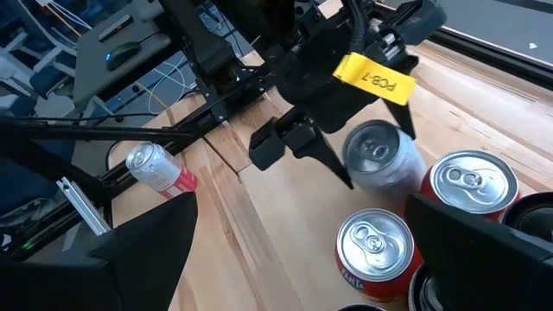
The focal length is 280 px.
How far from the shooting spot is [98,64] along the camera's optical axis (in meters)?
1.013

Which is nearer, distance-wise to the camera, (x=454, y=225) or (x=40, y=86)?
(x=454, y=225)

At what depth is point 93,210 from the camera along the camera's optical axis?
0.560 meters

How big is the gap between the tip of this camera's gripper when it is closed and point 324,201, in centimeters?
27.4

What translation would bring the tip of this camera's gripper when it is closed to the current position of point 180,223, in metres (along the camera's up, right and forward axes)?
(-0.003, -0.043, -0.020)

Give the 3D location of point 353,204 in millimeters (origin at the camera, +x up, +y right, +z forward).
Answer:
(-63, 92, 360)

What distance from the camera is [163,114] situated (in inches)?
29.63

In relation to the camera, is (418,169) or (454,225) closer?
(454,225)

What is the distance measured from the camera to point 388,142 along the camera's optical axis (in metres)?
0.252

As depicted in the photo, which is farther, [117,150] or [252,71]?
[117,150]

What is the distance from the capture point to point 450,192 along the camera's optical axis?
0.677 feet

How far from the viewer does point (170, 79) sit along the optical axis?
2634 millimetres

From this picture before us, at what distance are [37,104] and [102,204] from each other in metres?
2.790

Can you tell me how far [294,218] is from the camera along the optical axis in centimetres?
37.9

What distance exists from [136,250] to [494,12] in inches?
90.02

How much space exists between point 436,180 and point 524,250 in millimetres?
165

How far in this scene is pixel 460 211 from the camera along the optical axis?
88 millimetres

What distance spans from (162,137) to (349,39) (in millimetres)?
513

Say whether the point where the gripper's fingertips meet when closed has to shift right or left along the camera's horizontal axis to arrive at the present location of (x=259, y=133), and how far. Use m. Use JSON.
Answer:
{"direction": "left", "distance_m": 0.030}

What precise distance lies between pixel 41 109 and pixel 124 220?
2.764 m

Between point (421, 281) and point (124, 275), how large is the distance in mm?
151

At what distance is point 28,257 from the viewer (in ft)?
2.072

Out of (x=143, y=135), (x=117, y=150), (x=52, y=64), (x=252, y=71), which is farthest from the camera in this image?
(x=52, y=64)

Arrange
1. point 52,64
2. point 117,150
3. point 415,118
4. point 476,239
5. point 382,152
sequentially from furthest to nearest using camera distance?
point 52,64, point 117,150, point 415,118, point 382,152, point 476,239

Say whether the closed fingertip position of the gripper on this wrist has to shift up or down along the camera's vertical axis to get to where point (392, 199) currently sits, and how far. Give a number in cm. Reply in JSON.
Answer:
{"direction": "down", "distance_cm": 2.5}

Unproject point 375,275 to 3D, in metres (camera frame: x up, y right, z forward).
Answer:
(-0.083, 0.064, 0.193)

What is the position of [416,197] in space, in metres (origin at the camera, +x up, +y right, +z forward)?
(-0.015, 0.049, 0.103)
